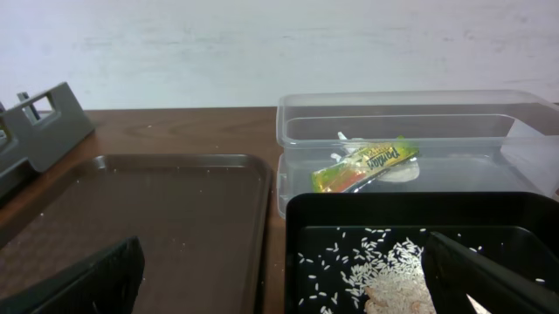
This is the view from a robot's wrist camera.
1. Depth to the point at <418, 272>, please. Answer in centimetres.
26.0 centimetres.
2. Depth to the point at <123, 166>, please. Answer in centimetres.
43.4 centimetres.
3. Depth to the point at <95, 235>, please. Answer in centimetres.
31.9 centimetres.
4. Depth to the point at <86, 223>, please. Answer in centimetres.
33.5 centimetres.
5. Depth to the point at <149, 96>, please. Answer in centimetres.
61.9 centimetres.
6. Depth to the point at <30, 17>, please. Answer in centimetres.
54.7 centimetres.
